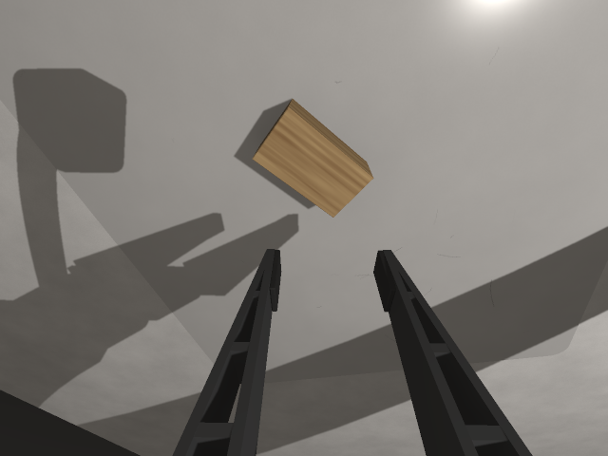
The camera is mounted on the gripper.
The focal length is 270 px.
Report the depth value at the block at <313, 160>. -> Depth: 5.7 inches.
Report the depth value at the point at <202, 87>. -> Depth: 5.9 inches.
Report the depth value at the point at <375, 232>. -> Depth: 7.9 inches.
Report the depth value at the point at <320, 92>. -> Depth: 5.9 inches.
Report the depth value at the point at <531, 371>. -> Depth: 11.6 inches.
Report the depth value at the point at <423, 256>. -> Depth: 8.3 inches.
